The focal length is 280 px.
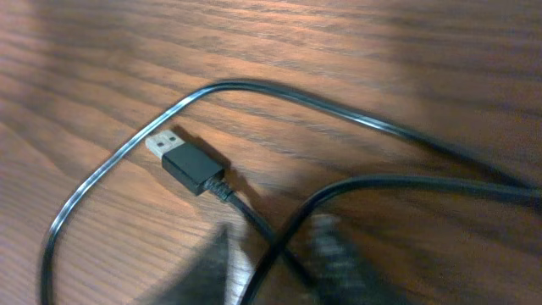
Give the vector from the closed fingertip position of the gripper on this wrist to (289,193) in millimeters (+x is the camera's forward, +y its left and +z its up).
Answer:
(9, -8, 19)

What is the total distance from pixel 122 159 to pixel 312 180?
3.57 inches

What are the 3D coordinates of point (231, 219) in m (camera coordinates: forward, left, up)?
(0.109, 0.015, -0.027)

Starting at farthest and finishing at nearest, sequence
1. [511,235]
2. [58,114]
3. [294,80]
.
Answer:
[58,114], [294,80], [511,235]

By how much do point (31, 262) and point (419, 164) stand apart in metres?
0.183

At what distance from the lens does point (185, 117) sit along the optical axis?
12.4cm

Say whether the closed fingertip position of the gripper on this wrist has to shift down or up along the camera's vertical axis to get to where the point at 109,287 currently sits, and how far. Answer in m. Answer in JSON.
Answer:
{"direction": "down", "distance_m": 0.025}

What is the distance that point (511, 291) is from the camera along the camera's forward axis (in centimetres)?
7.9

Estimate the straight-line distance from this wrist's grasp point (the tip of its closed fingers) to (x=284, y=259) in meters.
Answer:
0.009

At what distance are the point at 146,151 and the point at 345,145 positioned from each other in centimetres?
8.9

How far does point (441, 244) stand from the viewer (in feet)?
0.283

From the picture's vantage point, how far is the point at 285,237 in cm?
10.1

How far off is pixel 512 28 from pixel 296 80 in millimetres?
74

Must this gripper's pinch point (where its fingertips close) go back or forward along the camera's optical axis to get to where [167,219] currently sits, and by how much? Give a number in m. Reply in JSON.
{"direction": "forward", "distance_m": 0.023}

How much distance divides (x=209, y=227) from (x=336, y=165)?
5.6cm

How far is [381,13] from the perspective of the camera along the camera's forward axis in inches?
4.15

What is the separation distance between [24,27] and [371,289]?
24.0 cm

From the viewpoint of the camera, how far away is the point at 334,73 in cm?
10.7

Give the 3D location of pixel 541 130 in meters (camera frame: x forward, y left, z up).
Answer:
(0.084, -0.084, 0.007)

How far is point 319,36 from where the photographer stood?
11.1 centimetres

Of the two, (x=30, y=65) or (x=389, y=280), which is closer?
(x=389, y=280)

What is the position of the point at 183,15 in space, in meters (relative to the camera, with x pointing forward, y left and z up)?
(0.135, 0.042, 0.067)

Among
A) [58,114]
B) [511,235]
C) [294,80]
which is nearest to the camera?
[511,235]

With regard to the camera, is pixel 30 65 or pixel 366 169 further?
pixel 30 65

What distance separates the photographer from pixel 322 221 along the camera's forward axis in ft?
0.323

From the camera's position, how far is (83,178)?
136 mm

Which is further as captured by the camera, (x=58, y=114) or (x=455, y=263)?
(x=58, y=114)
